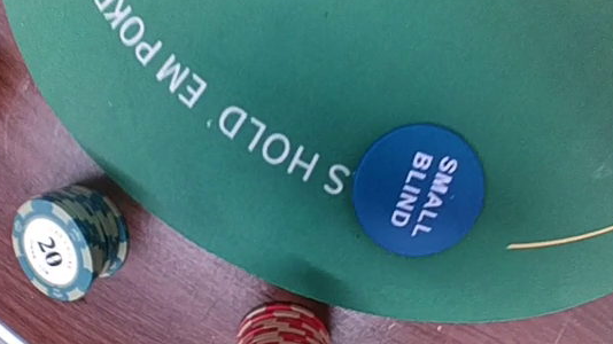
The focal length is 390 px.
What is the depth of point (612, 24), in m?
0.13
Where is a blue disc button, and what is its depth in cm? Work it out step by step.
Location: (419, 179)
Endpoints: (418, 124), (418, 256)
Apparent span = 256 - 124 = 132 px
Actual span ≈ 4.9 cm
Distance from the camera = focal length · actual span / apparent span = 390 · 4.9 / 132 = 14.5 cm
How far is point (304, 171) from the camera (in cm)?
13.7
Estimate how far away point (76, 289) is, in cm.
11.5
